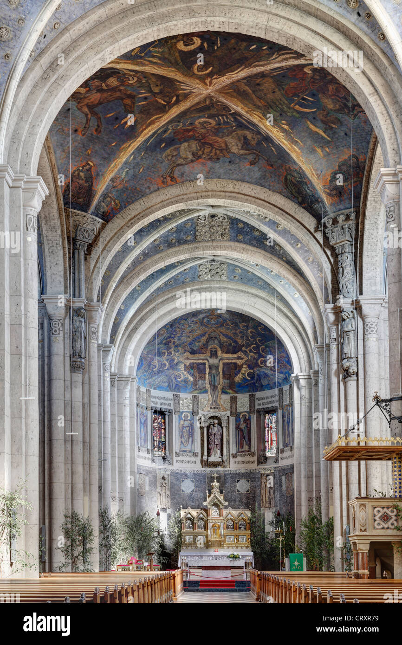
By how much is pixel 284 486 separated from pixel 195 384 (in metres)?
6.31

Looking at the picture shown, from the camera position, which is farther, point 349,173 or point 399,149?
point 349,173

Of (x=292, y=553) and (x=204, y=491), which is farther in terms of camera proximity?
(x=204, y=491)

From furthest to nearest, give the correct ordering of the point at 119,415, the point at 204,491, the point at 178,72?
1. the point at 204,491
2. the point at 119,415
3. the point at 178,72

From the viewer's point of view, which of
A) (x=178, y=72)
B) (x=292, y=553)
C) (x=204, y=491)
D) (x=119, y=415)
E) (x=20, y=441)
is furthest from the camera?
(x=204, y=491)

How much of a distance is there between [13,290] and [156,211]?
11658 millimetres

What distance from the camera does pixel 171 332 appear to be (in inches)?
1443

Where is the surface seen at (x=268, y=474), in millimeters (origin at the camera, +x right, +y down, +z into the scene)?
(2912, 6554, 36719)

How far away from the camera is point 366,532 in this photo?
13797 mm

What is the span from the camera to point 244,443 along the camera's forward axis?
38219 millimetres

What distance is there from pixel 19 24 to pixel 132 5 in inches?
121

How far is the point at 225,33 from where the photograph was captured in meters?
18.0

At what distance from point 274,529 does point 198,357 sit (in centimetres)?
819

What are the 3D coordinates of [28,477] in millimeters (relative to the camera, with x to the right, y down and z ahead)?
(-2703, 2427, 13352)

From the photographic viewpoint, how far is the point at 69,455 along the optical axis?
67.7 feet

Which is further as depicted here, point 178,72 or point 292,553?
point 292,553

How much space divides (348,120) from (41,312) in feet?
28.3

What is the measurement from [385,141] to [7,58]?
646 centimetres

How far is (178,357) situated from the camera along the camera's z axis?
37.8 metres

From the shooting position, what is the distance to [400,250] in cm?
1391

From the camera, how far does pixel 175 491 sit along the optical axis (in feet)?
121

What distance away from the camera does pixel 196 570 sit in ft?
102

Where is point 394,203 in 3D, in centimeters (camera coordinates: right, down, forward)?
(325, -200, 1427)
